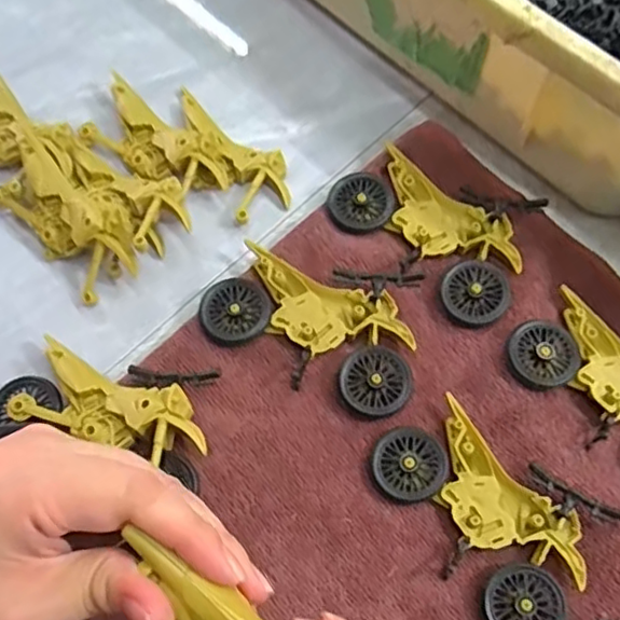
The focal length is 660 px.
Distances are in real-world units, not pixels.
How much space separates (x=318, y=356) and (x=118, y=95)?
207 millimetres

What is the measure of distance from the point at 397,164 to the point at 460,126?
0.219 ft

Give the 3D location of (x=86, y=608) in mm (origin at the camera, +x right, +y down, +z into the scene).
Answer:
(-69, 92, 190)

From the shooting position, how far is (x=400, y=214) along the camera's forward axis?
1.287ft

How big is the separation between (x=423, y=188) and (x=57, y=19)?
275mm

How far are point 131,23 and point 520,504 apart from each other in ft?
1.286

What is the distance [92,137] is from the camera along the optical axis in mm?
418

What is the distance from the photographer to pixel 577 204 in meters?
0.417

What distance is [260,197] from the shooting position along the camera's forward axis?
16.03 inches

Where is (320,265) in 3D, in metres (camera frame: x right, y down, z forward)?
(0.006, -0.023, 0.380)

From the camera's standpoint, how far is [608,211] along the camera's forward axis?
1.333ft

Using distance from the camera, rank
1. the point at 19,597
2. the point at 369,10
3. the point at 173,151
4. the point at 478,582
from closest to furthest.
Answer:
the point at 19,597, the point at 478,582, the point at 173,151, the point at 369,10

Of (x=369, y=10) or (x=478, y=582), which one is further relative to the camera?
(x=369, y=10)

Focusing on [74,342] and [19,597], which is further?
[74,342]

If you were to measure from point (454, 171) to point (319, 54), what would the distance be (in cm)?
12.8

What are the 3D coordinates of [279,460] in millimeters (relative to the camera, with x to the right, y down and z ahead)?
(-16, 78, 331)

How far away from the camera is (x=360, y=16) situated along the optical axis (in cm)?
45.7

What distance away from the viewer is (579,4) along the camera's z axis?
16.75 inches

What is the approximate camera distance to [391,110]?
0.446 meters

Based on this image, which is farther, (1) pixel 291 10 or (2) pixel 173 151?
(1) pixel 291 10

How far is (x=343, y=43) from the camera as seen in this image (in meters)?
0.466

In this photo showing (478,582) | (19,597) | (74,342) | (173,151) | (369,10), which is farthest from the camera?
(369,10)
